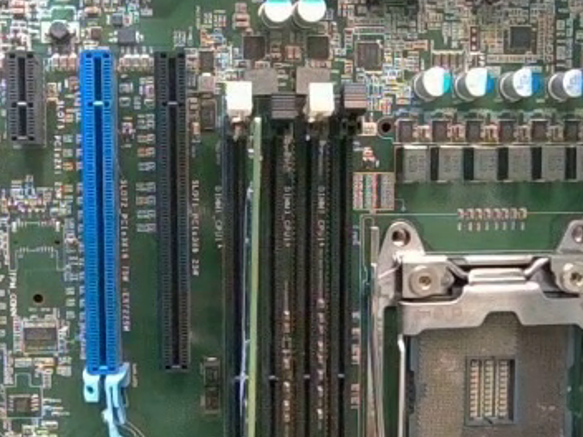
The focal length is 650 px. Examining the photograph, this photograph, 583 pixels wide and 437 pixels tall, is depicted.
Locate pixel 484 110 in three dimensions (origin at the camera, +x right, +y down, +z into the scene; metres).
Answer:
(0.057, -0.033, 0.203)

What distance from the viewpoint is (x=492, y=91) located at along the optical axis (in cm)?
20.3

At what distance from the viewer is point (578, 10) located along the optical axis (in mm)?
206

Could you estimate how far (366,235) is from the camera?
199 millimetres

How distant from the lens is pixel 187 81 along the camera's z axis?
0.188 m

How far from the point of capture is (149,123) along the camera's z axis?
0.187 metres

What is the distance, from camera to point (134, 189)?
18.7cm

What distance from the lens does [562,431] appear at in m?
0.211

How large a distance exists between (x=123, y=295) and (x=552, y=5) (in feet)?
0.509

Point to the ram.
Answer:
[254,280]

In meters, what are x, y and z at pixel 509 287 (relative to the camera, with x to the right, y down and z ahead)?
(0.064, 0.020, 0.200)

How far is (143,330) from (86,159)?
0.174 feet

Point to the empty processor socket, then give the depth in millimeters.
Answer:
[492,386], 207 millimeters

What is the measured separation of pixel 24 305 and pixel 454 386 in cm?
13.2

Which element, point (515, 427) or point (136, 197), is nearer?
point (136, 197)

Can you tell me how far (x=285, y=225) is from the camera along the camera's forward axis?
7.62 inches

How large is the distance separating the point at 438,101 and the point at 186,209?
82mm

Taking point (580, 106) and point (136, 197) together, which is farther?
point (580, 106)
